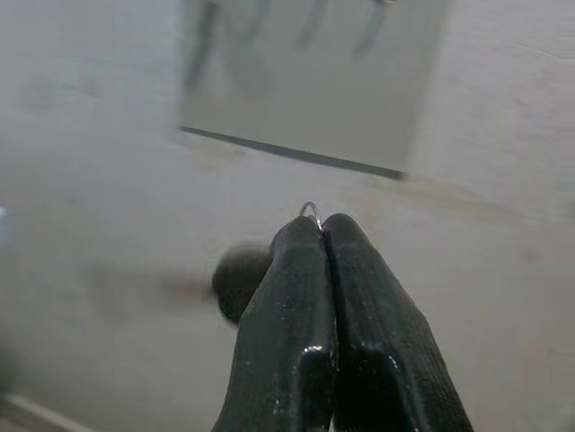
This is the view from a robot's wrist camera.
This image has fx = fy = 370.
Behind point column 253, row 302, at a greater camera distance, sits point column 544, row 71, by 28.1 centimetres.
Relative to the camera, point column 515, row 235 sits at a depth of 40.4 centimetres.
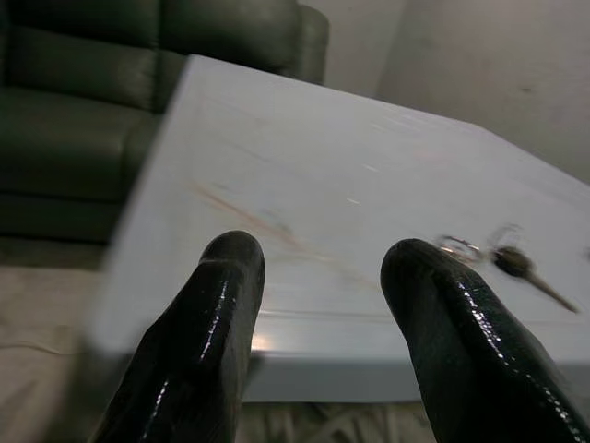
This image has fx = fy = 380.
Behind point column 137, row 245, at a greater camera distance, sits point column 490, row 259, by 10.6 centimetres.
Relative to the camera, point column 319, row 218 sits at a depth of 31.8 centimetres.
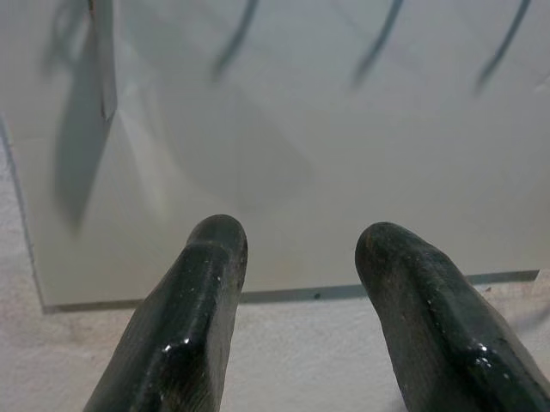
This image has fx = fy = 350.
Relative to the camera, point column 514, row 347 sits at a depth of 5.7 centimetres.
